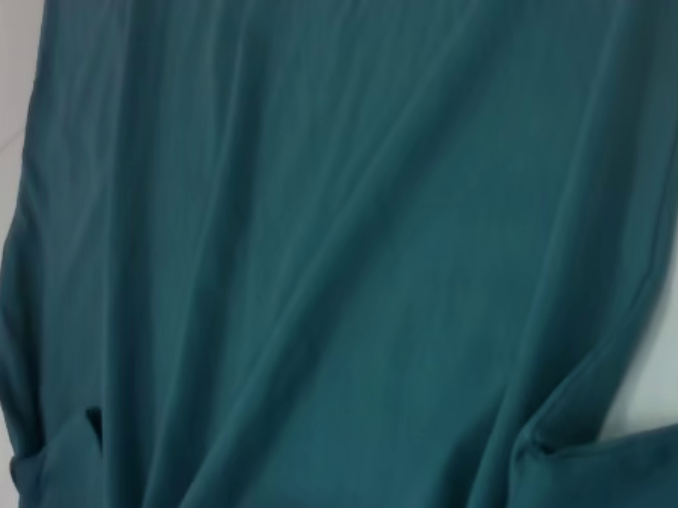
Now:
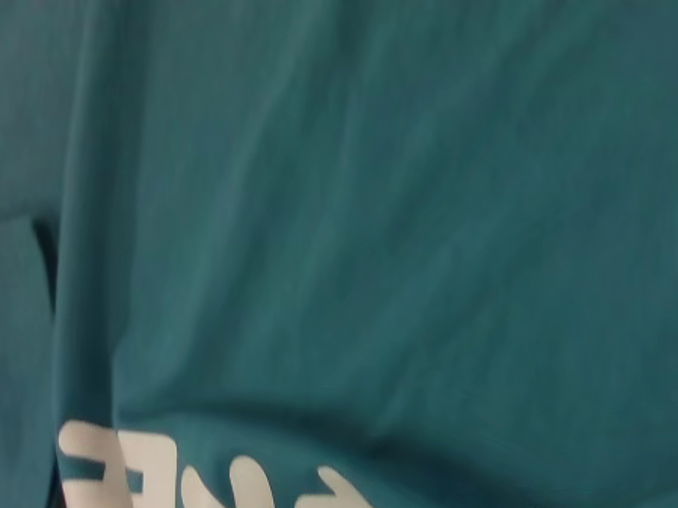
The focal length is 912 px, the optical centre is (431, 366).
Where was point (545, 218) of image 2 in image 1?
[372, 279]
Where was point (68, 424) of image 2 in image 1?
out of view
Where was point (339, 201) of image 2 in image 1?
[258, 320]
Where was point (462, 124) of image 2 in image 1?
[318, 235]
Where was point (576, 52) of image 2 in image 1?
[372, 158]
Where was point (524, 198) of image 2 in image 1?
[358, 270]
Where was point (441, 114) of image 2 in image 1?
[306, 233]
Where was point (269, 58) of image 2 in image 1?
[209, 238]
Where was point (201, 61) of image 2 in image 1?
[176, 259]
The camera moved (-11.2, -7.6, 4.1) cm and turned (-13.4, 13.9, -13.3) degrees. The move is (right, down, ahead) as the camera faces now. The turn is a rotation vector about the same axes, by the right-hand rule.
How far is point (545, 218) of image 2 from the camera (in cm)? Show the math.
In image 1: (372, 279)
Lens distortion: small
Corrected for the turn = (372, 279) rotated by (13.4, -13.9, 13.3) degrees = (184, 6)
Disparity in x = 184 - 545 = -361 px
Pixels from centre = 184 - 431 = -247 px
Depth = (focal length * move right - pixels from centre * move ahead) / disparity = (912 * (-11.2) - (-247) * 4.1) / (-361) = (-10214.4 - (-1012.7)) / (-361) = -9201.7 / (-361) = 25.5 cm
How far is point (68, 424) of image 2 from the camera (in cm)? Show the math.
In image 1: out of view, so can't triangulate
Estimated depth ~ 32.7 cm
